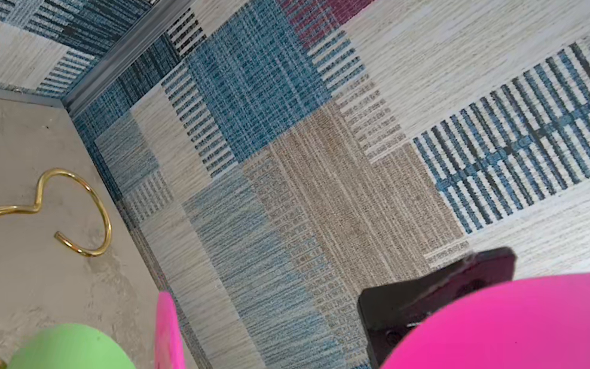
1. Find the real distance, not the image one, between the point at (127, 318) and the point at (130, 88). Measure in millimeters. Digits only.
434
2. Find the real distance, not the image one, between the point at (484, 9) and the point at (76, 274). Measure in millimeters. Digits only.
691
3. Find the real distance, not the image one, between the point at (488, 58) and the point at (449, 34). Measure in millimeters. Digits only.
62
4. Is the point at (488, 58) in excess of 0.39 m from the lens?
yes
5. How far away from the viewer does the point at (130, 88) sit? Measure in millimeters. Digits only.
786
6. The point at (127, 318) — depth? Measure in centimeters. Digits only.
60.7
